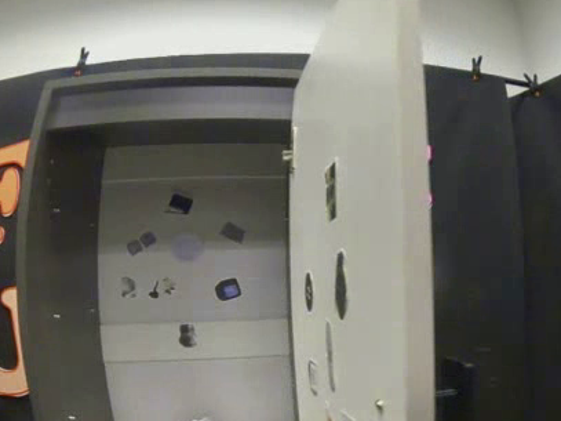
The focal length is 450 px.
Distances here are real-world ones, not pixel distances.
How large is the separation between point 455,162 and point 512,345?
0.599 meters

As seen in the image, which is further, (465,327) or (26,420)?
(465,327)

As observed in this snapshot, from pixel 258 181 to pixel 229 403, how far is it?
1.527 ft

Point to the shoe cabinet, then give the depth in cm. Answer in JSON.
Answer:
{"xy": [59, 318], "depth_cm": 56.5}

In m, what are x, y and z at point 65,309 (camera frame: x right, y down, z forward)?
(-0.320, 0.140, 0.593)

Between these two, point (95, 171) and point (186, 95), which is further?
point (95, 171)

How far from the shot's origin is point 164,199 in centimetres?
82.7

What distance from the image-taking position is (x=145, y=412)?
0.718 m

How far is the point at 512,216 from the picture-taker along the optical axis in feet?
3.686

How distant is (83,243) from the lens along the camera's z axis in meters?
0.706

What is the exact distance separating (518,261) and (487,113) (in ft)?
1.670

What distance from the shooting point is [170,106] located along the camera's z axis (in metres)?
0.591

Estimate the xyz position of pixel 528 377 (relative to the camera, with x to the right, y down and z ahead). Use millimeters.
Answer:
(667, 509, 1012)

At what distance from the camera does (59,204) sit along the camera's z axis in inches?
23.56

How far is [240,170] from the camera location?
85.8 centimetres

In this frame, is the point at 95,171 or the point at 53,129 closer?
the point at 53,129

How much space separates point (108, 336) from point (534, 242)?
3.514 ft

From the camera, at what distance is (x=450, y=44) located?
152.6 centimetres

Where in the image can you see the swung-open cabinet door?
(368, 318)
